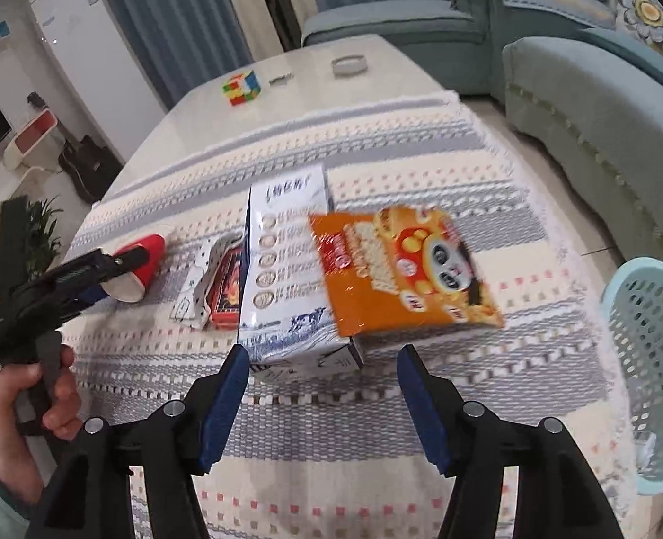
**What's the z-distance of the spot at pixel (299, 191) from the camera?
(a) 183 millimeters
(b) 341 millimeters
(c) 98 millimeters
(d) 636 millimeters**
a

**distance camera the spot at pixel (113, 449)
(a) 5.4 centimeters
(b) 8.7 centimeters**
a

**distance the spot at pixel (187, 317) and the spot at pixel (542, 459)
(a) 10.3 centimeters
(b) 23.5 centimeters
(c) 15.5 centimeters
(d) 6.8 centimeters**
b

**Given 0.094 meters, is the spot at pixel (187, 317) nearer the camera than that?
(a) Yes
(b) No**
b

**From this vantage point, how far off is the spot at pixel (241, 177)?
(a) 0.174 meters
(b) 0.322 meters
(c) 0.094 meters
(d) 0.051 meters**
b

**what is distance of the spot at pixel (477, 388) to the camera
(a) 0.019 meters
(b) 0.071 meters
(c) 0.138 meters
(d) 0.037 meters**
c

